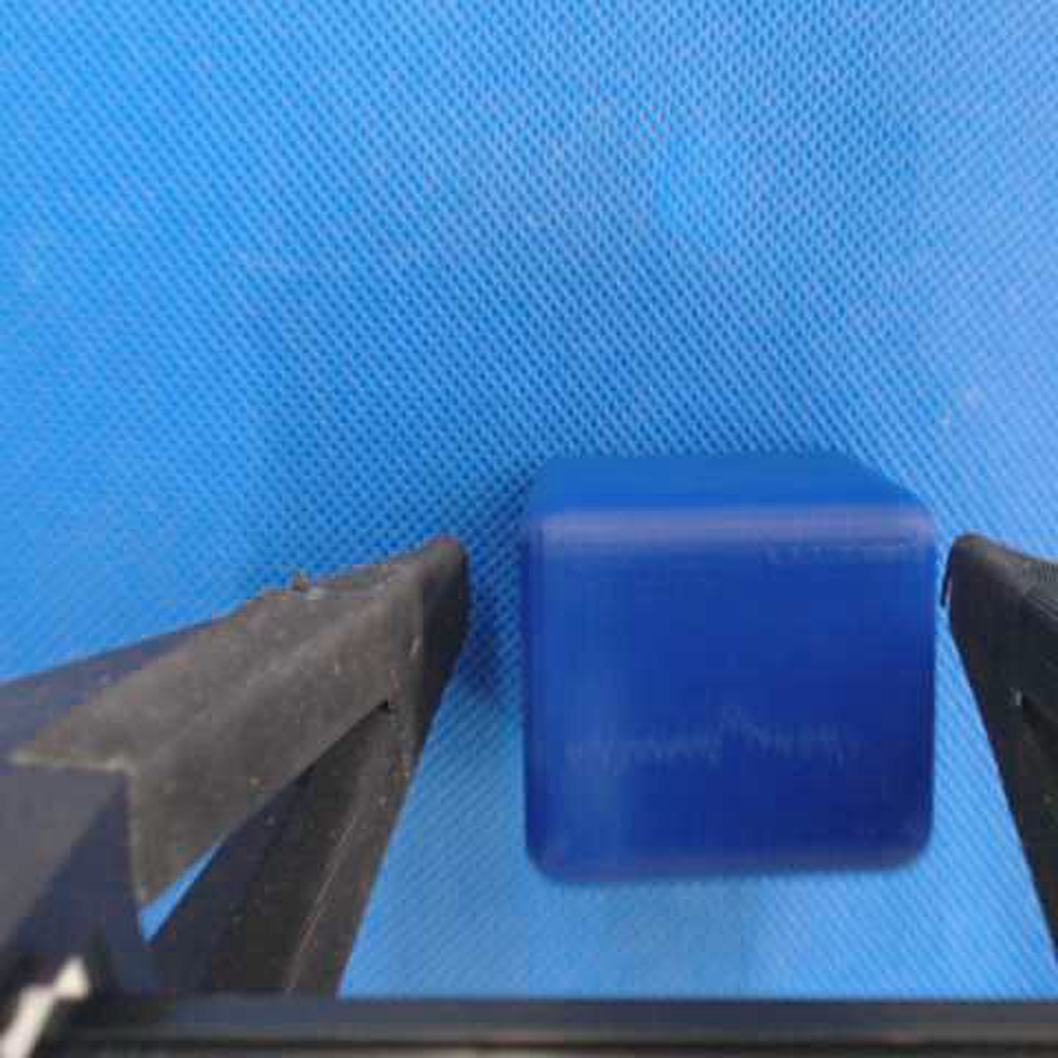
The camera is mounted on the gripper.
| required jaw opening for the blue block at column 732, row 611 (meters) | 0.040 |
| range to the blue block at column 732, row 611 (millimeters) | 137 |
